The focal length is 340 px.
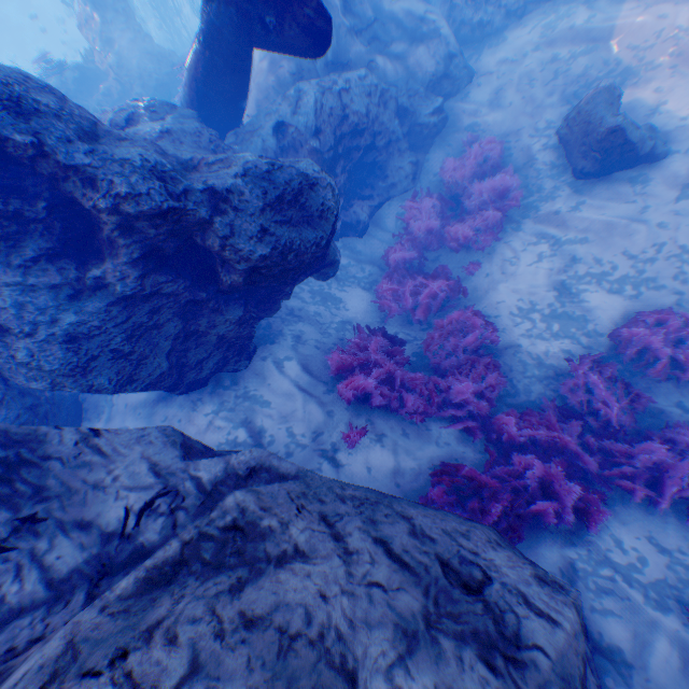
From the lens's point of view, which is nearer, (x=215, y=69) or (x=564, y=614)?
(x=564, y=614)

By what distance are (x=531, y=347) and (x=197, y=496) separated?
6.50m

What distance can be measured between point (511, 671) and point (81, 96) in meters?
21.8

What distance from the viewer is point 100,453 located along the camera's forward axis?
339cm

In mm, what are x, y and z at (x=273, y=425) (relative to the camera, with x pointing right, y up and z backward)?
(-1225, -1412, -5984)

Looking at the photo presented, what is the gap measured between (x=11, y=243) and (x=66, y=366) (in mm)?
1761

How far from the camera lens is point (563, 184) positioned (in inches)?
329

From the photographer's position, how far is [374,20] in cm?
998

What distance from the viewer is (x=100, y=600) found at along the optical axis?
6.61 feet

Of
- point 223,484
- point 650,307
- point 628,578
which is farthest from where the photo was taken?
point 650,307

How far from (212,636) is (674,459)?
20.4 feet

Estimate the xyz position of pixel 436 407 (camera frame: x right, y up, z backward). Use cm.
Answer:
(165, -113, -617)

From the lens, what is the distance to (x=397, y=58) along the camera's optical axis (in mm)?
9750

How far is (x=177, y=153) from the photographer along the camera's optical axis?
549 cm

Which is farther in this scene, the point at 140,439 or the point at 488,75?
the point at 488,75

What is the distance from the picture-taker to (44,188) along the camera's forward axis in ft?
15.0

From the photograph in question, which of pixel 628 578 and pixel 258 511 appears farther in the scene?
pixel 628 578

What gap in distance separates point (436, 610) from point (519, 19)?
1488 cm

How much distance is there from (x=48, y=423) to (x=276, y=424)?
13.9 feet

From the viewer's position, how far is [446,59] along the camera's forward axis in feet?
33.4

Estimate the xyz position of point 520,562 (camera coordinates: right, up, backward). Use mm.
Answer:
(1491, -1847, -2918)

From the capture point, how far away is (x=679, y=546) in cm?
459

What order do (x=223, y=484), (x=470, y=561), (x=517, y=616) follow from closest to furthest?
(x=517, y=616) → (x=470, y=561) → (x=223, y=484)
